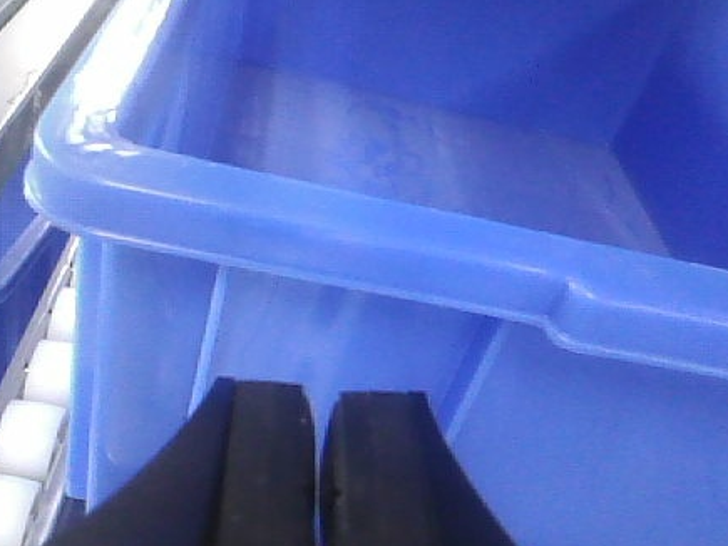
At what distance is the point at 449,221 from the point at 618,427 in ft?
0.254

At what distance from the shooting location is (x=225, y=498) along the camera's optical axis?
0.089 meters

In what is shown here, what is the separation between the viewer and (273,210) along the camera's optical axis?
0.173m

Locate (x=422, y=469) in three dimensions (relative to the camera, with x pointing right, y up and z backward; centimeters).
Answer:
(0.7, -2.3, -9.9)

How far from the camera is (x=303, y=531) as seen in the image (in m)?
0.087

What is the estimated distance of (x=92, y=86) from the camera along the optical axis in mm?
190

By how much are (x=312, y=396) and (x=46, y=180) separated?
8.9 cm

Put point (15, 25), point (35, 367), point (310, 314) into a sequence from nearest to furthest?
point (310, 314) < point (35, 367) < point (15, 25)

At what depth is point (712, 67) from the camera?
55.8 cm

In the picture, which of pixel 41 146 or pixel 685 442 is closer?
pixel 41 146

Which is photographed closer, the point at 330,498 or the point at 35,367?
the point at 330,498

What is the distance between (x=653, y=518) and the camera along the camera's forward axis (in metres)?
0.248

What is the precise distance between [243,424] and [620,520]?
177mm

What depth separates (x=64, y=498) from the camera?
314 mm

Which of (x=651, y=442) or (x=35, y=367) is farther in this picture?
(x=35, y=367)

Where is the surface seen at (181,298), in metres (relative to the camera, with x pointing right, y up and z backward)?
(-0.044, -0.006, -0.195)

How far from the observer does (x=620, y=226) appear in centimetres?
56.7

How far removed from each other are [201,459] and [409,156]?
49.0 centimetres

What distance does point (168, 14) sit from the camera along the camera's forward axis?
23.9cm

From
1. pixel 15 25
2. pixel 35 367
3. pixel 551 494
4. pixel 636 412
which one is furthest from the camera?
pixel 15 25

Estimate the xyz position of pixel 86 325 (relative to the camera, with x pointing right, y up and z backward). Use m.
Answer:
(-0.072, -0.014, -0.210)

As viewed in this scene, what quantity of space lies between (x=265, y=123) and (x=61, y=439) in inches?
11.21

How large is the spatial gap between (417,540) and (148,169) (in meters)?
0.110
